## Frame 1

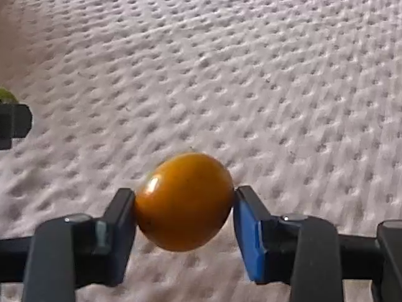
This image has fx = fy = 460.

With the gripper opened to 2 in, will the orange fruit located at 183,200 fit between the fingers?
Yes.
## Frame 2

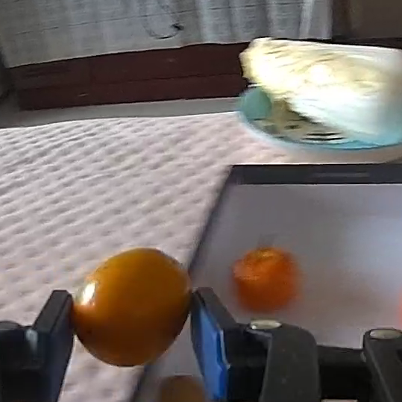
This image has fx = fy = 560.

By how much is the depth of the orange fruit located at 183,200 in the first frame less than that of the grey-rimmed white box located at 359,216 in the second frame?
9.5 in.
